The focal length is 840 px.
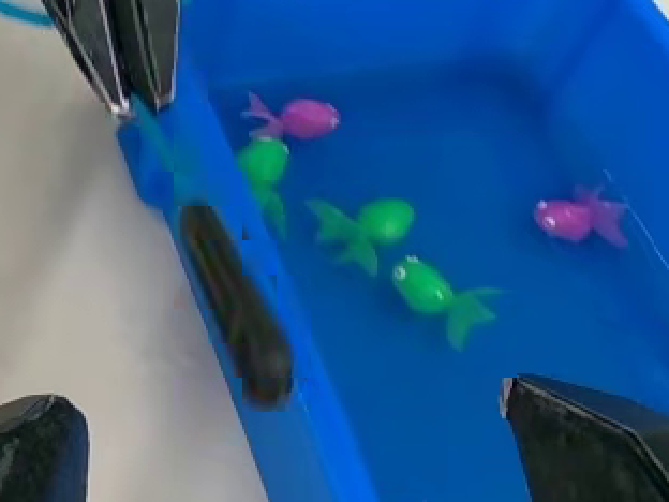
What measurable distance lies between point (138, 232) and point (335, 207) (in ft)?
0.24

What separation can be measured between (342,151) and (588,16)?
111 millimetres

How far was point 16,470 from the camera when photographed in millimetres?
69

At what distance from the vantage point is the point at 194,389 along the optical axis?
274mm

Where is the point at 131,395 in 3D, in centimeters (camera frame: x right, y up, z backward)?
(-6.7, -4.8, -26.9)

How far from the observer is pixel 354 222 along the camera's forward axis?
1.045ft

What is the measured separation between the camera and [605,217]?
1.139 ft

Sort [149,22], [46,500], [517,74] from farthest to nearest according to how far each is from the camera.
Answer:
[517,74] → [149,22] → [46,500]

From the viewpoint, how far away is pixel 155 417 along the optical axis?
0.874 feet

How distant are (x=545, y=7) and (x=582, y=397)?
0.951 ft

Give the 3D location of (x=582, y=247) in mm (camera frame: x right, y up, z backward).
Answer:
(97, 0, -346)

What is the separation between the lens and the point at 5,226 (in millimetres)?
295

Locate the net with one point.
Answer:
(226, 297)

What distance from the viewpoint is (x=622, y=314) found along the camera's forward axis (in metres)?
0.33

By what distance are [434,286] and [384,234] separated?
2.9 centimetres

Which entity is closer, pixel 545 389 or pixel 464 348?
pixel 545 389

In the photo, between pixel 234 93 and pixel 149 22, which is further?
pixel 234 93

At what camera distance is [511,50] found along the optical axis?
0.36 meters
